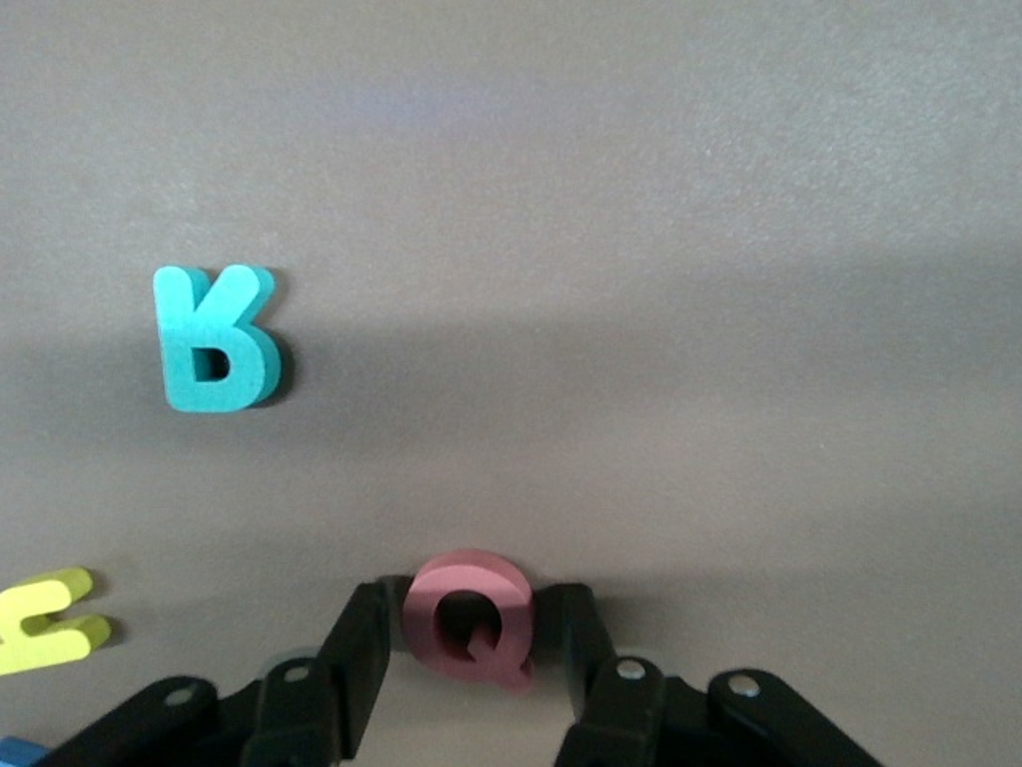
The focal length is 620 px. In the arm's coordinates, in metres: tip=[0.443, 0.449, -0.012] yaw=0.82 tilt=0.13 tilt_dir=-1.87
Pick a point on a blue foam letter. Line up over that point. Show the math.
Blue foam letter: at (203, 320)
Going straight down, the gripper lands at: (474, 611)
Error right in the picture ≈ -0.057 m
Error up in the picture ≈ 0.078 m
Picture right, in the arm's axes = (cos(yaw), sin(yaw)) = (cos(0.82), sin(0.82)) = (0.682, 0.731)
Picture up, in the arm's axes = (-sin(yaw), cos(yaw)) = (-0.731, 0.682)
Move = error right × picture right + error up × picture up = -0.057 × (0.682, 0.731) + 0.078 × (-0.731, 0.682) = (-0.096, 0.012) m
Target = tip + move = (0.443, 0.449) + (-0.096, 0.012) = (0.347, 0.461) m
Distance to move = √((-0.096)² + 0.012²) = 0.097 m
Lined up before moving (within 0.02 m)? 0.097 ≥ 0.02, so no
